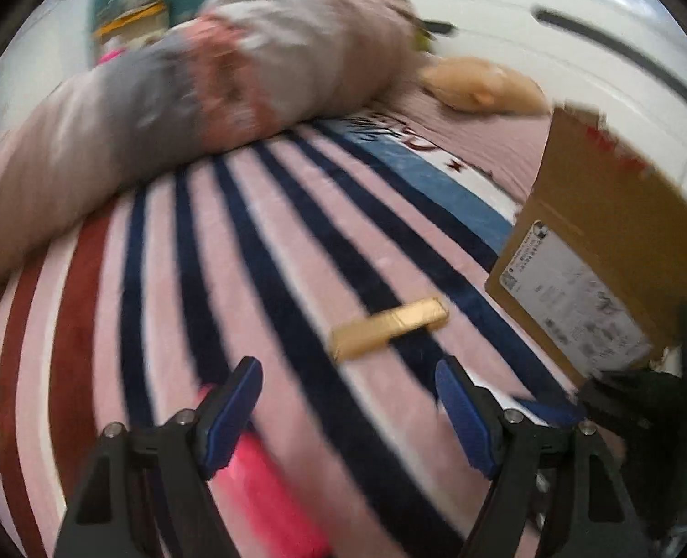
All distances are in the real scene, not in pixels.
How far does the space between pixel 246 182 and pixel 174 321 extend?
21.8 cm

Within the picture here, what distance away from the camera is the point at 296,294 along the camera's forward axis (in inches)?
8.67

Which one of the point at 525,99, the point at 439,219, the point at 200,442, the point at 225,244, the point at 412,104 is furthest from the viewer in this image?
the point at 412,104

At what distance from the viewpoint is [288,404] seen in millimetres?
163

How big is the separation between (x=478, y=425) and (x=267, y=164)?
0.401 m

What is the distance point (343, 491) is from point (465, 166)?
43.1 cm

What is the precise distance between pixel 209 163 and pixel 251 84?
0.144 m

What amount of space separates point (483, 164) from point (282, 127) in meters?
0.341

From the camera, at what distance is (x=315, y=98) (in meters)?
0.423

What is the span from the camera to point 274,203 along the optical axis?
306 mm

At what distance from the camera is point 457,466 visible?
134mm

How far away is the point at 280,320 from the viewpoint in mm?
204

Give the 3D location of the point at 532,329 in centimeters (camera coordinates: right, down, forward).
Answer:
(16.0, 4.2, 19.6)

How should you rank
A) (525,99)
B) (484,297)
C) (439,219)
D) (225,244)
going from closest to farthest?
1. (484,297)
2. (225,244)
3. (439,219)
4. (525,99)

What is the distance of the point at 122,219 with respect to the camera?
29.5cm

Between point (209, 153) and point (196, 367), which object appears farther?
point (209, 153)

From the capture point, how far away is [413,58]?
44.3 cm

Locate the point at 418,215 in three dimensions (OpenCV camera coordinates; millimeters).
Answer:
(83, -71, 296)

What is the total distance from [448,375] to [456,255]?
17.8 centimetres

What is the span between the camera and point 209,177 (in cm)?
35.6

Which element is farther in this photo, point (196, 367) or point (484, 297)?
point (484, 297)

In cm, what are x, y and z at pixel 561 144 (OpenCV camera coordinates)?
(12.0, -7.5, 10.6)

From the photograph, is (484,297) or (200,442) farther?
(484,297)
